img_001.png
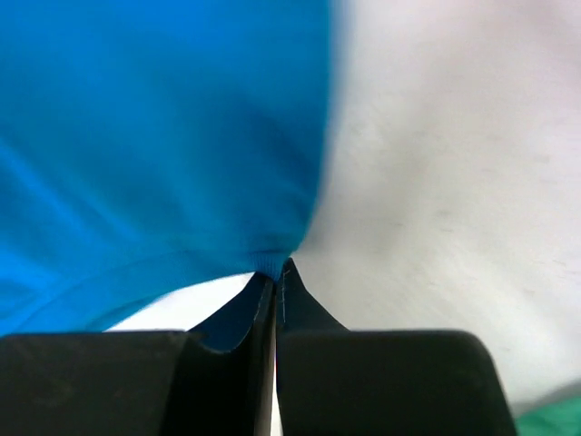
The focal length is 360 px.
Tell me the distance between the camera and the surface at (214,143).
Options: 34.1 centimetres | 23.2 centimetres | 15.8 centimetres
15.8 centimetres

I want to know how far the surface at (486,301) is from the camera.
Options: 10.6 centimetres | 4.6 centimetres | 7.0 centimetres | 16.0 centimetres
16.0 centimetres

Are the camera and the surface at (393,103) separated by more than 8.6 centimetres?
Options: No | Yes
Yes

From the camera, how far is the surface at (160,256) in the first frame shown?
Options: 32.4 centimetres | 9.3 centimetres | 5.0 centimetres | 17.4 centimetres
17.4 centimetres

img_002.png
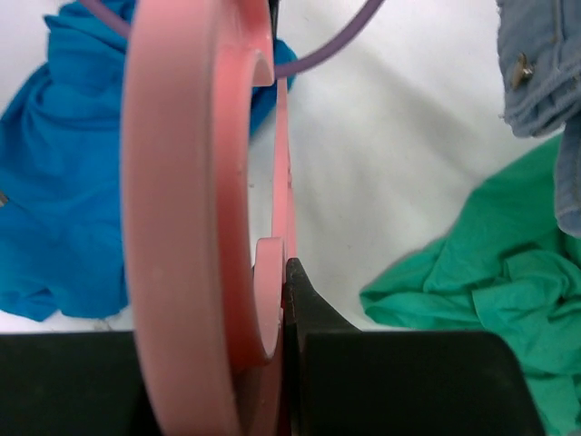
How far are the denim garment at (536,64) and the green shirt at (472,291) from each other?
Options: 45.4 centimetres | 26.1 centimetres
26.1 centimetres

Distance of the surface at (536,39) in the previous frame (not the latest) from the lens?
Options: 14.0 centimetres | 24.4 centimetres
14.0 centimetres

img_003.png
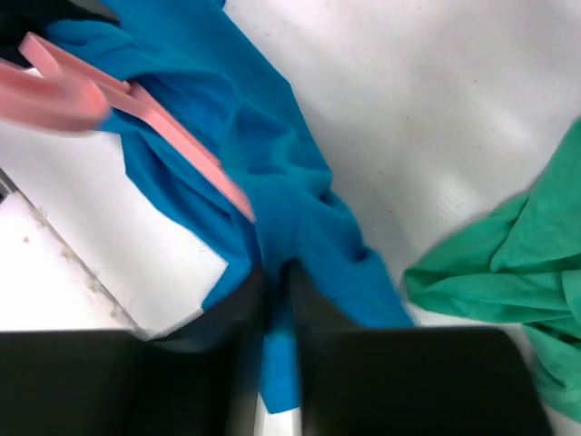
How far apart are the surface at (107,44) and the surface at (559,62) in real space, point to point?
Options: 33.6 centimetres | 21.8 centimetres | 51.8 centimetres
33.6 centimetres

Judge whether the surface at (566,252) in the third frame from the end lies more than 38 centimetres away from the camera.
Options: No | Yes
No

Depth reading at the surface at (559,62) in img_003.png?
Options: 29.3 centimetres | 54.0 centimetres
29.3 centimetres

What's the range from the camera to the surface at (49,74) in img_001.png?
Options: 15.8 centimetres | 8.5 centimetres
15.8 centimetres

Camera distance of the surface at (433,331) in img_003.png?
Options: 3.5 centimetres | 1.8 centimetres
3.5 centimetres

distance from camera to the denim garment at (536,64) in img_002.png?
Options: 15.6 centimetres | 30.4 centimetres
15.6 centimetres

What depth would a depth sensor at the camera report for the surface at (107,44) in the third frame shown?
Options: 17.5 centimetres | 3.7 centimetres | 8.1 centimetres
17.5 centimetres

